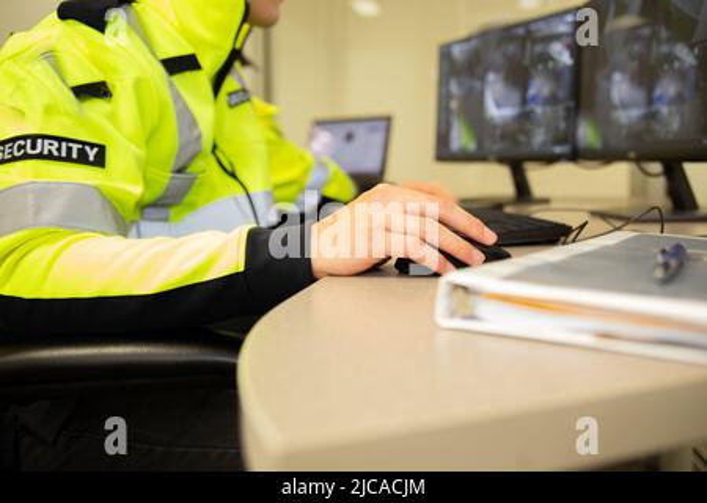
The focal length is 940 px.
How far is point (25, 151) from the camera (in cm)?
130.9
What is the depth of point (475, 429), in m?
0.940
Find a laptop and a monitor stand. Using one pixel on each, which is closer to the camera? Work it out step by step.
Laptop: at (354, 146), depth ≈ 330.4 cm
Monitor stand: at (519, 192), depth ≈ 249.7 cm
Depths: 249.7 < 330.4
Answer: monitor stand
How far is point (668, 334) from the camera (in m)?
1.012
